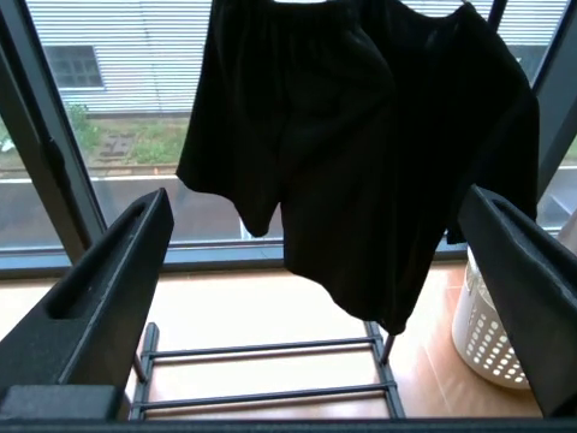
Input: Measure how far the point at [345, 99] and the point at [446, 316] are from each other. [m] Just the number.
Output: 1.129
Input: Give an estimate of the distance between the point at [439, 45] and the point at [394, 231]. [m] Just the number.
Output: 0.275
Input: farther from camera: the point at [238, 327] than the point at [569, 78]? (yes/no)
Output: yes
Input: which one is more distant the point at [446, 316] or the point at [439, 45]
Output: point at [446, 316]
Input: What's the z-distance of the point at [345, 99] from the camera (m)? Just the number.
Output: 0.561
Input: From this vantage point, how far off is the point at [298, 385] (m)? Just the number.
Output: 1.204
